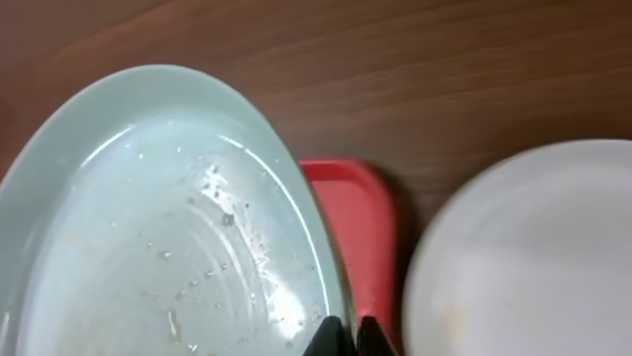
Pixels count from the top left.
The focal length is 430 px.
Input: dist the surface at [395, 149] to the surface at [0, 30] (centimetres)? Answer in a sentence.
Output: From the surface at [395, 149] to the surface at [0, 30] it is 57.5 centimetres.
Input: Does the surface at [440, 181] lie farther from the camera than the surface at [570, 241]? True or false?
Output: True.
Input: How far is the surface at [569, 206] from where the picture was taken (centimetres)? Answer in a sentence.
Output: As far as I can tell, the surface at [569, 206] is 21.6 centimetres from the camera.
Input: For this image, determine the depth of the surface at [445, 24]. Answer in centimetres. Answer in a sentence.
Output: The z-distance from the camera to the surface at [445, 24] is 29.2 centimetres.
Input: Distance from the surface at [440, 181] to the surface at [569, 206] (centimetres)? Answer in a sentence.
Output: The actual distance between the surface at [569, 206] and the surface at [440, 181] is close to 7.9 centimetres.
